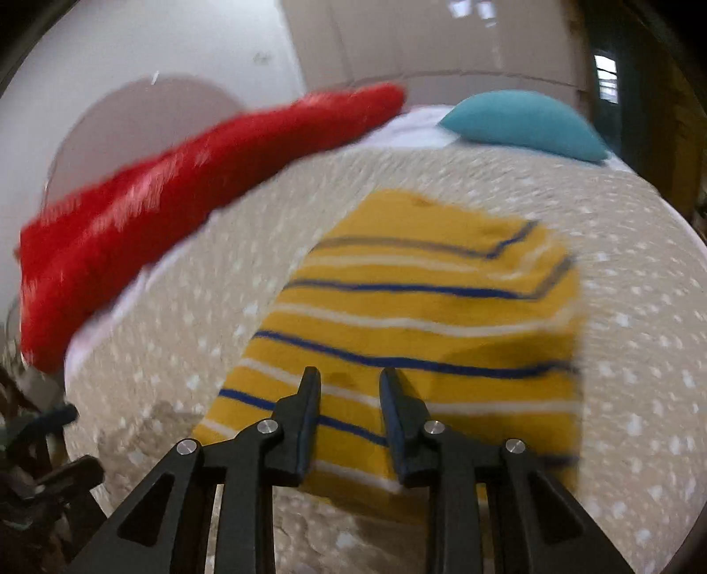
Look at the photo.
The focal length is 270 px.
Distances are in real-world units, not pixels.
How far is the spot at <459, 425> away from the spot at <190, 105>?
About 1722 millimetres
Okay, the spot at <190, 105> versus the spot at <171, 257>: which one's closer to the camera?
The spot at <171, 257>
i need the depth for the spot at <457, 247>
About 167 millimetres
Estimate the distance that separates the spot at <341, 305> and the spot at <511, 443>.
About 117 millimetres
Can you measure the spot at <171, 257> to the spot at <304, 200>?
About 281 millimetres
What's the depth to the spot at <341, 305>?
About 159 millimetres
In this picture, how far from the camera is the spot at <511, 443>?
About 64 millimetres
